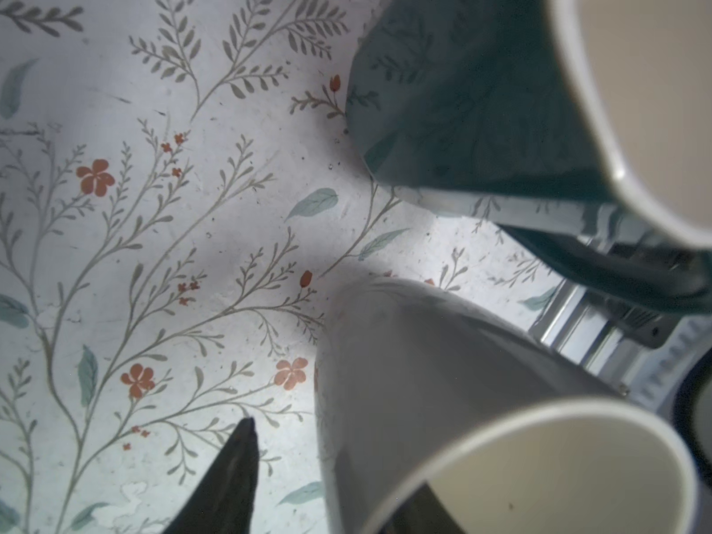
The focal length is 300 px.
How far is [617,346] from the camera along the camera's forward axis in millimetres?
232

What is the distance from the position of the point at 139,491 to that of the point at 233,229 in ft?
0.451

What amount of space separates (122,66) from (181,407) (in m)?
0.146

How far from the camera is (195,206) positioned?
12.6cm

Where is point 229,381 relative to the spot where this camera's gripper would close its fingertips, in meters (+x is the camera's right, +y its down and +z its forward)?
(-0.051, 0.005, 0.053)

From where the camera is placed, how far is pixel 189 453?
0.147m

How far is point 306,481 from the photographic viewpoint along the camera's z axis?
173 millimetres

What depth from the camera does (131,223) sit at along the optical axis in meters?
0.119

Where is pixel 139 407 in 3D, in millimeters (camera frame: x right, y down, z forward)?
(-107, 65, 134)

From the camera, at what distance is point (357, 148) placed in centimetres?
13.8

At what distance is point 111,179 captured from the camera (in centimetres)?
11.3

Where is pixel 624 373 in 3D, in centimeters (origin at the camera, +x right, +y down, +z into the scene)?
(18.3, 6.9, 23.7)

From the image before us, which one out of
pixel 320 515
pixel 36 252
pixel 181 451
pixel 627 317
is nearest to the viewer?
pixel 36 252

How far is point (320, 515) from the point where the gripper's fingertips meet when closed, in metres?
0.126

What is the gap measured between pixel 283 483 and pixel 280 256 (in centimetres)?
12.4

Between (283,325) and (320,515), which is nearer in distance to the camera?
(283,325)

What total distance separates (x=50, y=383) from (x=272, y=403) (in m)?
0.103

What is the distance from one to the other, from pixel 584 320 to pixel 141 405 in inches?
10.52

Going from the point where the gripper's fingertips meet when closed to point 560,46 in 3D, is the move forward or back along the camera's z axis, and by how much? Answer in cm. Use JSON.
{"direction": "back", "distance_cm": 5.4}

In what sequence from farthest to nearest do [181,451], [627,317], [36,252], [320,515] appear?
[627,317] → [320,515] → [181,451] → [36,252]

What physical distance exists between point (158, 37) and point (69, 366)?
141 millimetres

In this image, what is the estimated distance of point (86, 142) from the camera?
0.108m

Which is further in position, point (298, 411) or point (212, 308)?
point (298, 411)

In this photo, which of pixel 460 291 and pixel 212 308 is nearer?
pixel 212 308

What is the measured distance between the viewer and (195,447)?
0.147 metres

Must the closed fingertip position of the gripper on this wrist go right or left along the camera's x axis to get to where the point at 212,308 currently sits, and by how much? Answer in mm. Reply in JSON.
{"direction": "left", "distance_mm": 56}

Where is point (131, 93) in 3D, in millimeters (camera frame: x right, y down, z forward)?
(-93, -67, 111)
